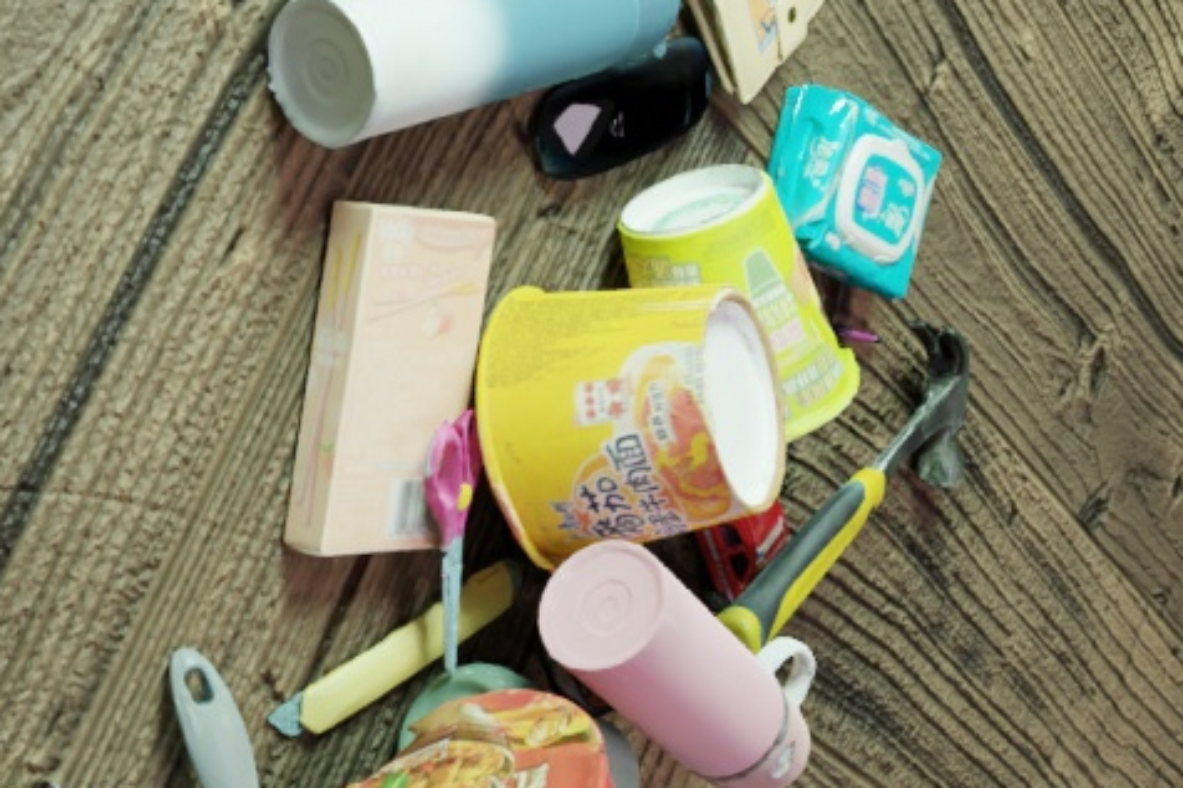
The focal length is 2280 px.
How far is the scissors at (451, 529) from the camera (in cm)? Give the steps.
Edge pixels: (466, 410), (444, 668)
Physical size parallel to the image plane ≈ 12.0 cm
Apparent size = √((466 − 444)² + (668 − 410)²) = 259 px
Depth = focal length × physical size / apparent size = 2280 × 12.0 / 259 = 105.6 cm
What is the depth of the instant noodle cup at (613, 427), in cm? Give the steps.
Edge pixels: (478, 427), (784, 427)
Physical size parallel to the image plane ≈ 14.6 cm
Apparent size = 784 − 478 = 306 px
Depth = focal length × physical size / apparent size = 2280 × 14.6 / 306 = 108.8 cm
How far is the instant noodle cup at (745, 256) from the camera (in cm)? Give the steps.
Edge pixels: (672, 175), (798, 440)
Physical size parallel to the image plane ≈ 15.0 cm
Apparent size = √((798 − 672)² + (440 − 175)²) = 293 px
Depth = focal length × physical size / apparent size = 2280 × 15.0 / 293 = 116.7 cm
